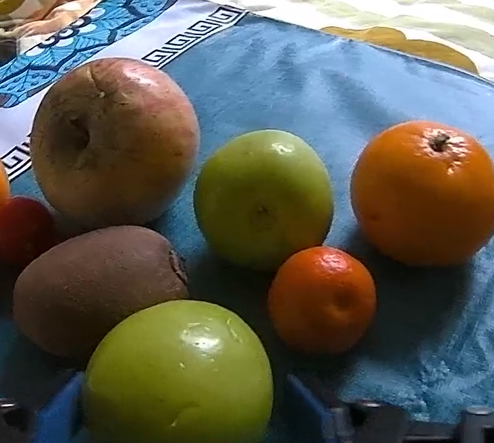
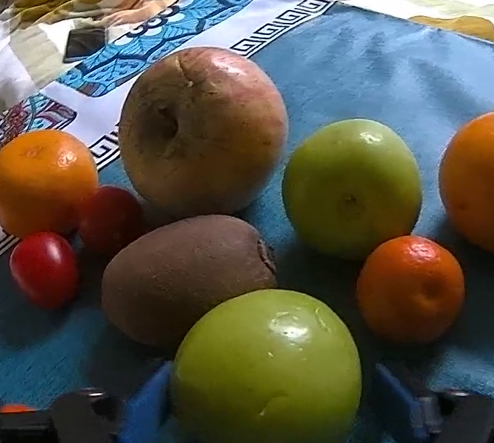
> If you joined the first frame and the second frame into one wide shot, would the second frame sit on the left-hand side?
yes
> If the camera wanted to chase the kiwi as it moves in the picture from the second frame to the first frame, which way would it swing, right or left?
left
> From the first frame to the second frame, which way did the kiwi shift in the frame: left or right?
right
